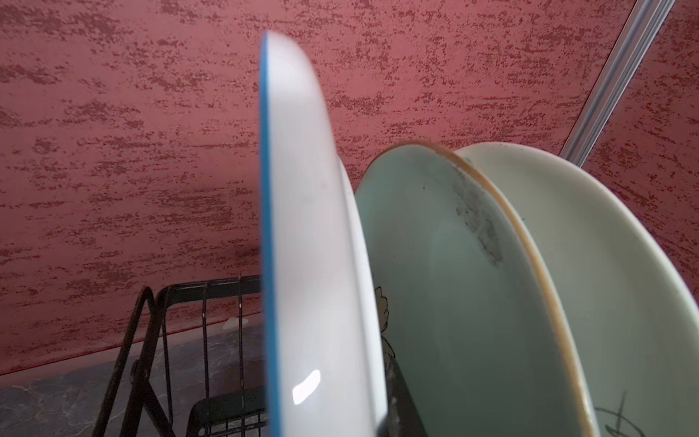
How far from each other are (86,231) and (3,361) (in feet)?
0.742

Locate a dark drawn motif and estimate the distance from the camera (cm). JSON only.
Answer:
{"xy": [627, 427], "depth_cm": 11.0}

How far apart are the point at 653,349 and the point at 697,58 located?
0.567 m

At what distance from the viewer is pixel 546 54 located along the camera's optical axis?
0.433 meters

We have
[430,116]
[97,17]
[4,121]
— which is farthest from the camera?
[430,116]

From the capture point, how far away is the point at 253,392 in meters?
0.316

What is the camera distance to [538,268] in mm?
82

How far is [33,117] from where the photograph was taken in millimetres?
272

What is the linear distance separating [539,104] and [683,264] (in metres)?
0.316

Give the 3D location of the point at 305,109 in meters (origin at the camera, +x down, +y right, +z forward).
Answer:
(-0.026, -0.011, 0.080)

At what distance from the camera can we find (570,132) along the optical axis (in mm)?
561

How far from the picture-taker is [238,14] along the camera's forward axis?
0.276 m

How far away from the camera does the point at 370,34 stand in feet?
1.068

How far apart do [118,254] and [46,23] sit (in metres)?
0.231

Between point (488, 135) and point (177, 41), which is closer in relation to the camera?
point (177, 41)

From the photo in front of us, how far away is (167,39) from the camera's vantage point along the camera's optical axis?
270mm

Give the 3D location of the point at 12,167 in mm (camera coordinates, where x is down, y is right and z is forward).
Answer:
(-44, -305, 290)

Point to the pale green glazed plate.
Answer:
[445,285]

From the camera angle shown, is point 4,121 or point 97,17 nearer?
point 97,17
